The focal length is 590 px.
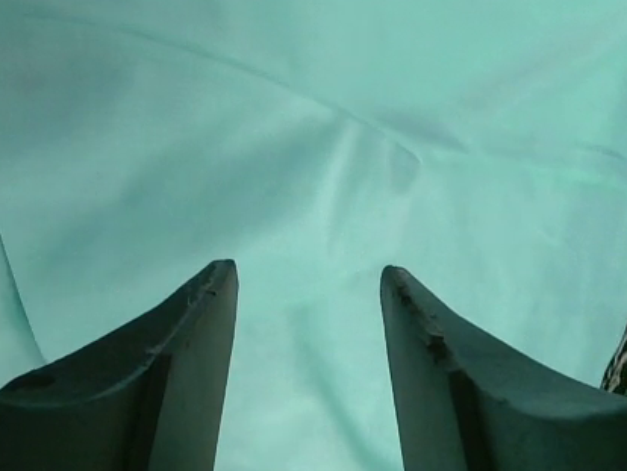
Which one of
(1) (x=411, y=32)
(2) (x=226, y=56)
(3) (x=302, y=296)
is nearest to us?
(2) (x=226, y=56)

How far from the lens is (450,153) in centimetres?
29.1

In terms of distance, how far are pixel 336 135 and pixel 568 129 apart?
183 mm

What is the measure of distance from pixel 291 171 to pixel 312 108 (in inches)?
1.02

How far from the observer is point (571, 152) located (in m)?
0.362

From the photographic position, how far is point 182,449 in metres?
0.098

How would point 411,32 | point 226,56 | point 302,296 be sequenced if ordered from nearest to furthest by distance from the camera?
point 226,56 → point 411,32 → point 302,296

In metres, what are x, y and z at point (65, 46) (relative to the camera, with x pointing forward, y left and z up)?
(0.166, 0.071, 0.054)

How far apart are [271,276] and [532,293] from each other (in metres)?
0.224

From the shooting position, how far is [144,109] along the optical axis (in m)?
0.187

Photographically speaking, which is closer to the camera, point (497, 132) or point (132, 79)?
point (132, 79)

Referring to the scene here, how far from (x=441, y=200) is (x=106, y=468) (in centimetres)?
25.8

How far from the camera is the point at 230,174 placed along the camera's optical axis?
0.214 m

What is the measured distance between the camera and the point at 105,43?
6.79 inches

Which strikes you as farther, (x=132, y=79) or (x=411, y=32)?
(x=411, y=32)

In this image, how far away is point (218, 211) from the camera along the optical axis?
0.217 metres

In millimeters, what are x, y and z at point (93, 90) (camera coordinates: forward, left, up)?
(175, 66, 44)

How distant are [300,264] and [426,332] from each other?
0.538 feet

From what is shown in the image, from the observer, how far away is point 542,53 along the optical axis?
0.298 metres

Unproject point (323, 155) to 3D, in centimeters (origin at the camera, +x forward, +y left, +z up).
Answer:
(23.6, -0.4, 3.2)

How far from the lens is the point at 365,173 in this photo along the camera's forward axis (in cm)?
25.8

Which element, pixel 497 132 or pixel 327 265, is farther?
pixel 497 132

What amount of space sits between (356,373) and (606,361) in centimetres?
33.7
